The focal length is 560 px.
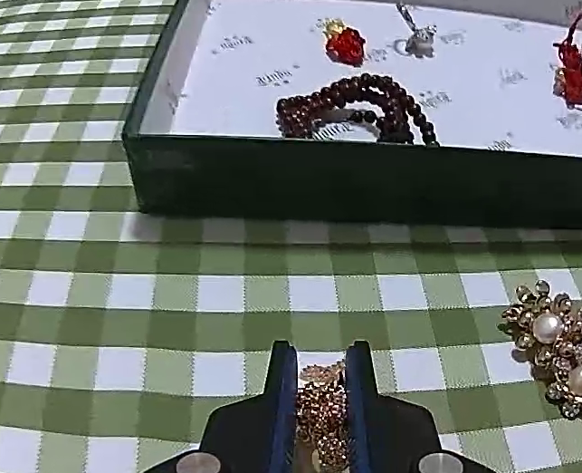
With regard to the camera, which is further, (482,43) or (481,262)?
(482,43)

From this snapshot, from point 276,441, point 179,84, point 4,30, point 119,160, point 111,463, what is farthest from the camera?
point 4,30

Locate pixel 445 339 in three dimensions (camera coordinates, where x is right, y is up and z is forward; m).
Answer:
(0.047, -0.032, 0.164)

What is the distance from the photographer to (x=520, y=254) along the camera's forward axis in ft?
0.623

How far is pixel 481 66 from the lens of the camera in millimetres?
283

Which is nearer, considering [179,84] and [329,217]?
[329,217]

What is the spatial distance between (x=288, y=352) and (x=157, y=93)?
13.4 centimetres

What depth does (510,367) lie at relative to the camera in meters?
0.157

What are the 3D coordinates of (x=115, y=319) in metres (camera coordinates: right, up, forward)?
(-0.054, -0.025, 0.165)

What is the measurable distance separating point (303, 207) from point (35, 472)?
121 millimetres

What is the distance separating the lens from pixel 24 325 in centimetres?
16.1

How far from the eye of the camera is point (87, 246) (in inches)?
7.27

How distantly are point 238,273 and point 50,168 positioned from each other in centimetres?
9.6

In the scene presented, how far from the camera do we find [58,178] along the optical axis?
8.20 inches

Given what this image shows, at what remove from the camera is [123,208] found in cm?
19.8

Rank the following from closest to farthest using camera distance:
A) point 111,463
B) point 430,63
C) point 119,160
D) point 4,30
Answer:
1. point 111,463
2. point 119,160
3. point 430,63
4. point 4,30

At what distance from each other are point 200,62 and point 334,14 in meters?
0.096

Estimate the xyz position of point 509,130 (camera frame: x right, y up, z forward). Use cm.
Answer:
(10.0, 4.9, 24.1)

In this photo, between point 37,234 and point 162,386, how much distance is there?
7.9 cm

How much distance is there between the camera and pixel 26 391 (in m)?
0.145

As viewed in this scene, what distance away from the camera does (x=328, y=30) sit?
0.290 m

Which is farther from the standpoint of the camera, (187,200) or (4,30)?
(4,30)

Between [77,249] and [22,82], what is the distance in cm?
12.9
